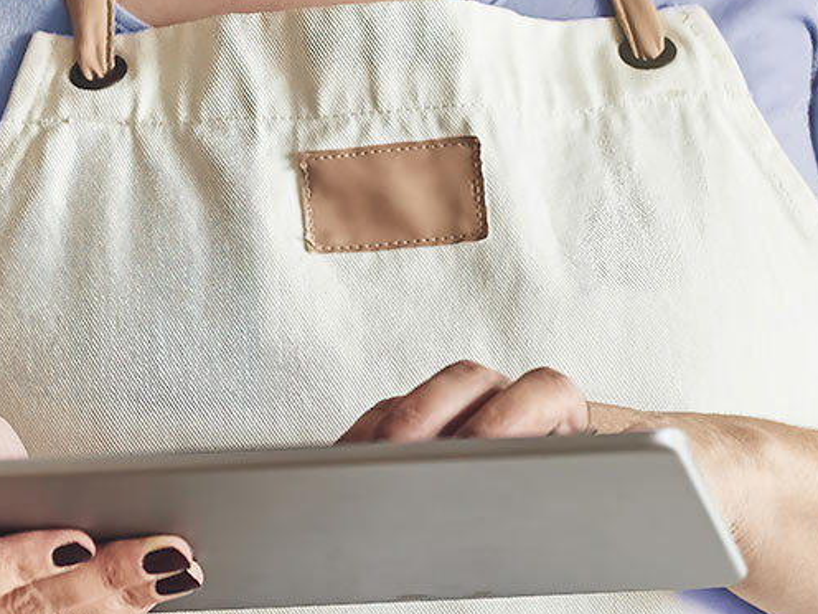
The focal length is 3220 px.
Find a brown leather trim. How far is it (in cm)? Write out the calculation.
Pixel: (393, 195)
Edge pixels: (304, 202), (482, 188)
Apparent size = √((482 − 304)² + (202 − 188)²) = 179 px
True size ≈ 6.3 cm
Distance from the camera = focal length × true size / apparent size = 3220 × 6.3 / 179 = 113.3 cm
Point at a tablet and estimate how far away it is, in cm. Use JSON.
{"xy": [371, 514], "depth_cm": 89.6}
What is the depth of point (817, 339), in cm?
113.8
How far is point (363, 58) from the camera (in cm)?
114.5
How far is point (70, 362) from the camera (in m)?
1.128
